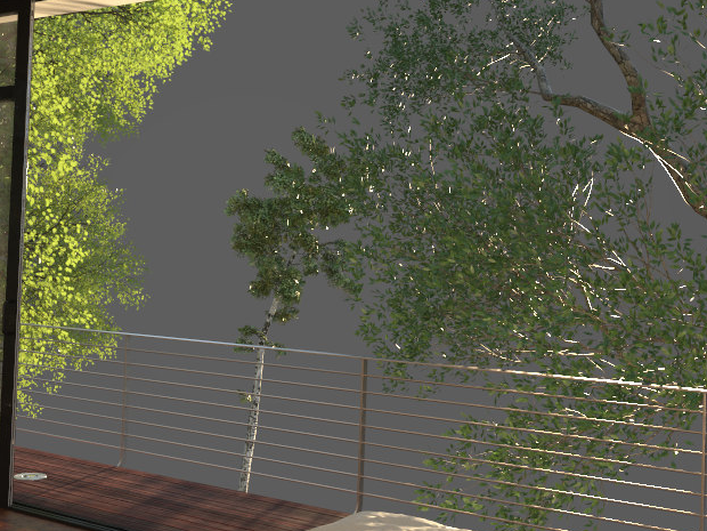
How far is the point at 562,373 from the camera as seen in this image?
7237 millimetres

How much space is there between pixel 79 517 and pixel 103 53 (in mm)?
7791

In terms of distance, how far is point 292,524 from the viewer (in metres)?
4.75

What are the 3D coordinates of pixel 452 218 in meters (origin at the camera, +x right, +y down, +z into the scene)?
(0.86, -0.41, 8.81)

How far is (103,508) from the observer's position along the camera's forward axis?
16.1 ft

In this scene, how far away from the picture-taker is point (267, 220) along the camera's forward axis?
76.5 ft

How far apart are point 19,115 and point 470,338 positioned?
6.90 meters

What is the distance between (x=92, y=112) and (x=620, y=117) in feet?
30.4

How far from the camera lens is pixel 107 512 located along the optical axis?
486 centimetres

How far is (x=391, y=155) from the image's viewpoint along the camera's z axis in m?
11.3

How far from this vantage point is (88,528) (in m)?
4.56

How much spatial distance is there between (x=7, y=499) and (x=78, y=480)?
649mm

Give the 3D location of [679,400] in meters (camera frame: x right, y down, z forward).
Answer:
(2.25, 0.93, 7.02)

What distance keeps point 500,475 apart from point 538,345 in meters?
1.20

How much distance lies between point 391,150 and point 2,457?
6712 mm

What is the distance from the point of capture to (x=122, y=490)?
5.30 m

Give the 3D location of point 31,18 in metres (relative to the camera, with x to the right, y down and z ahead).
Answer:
(-1.57, -1.20, 4.87)

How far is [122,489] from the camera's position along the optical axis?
5326 mm
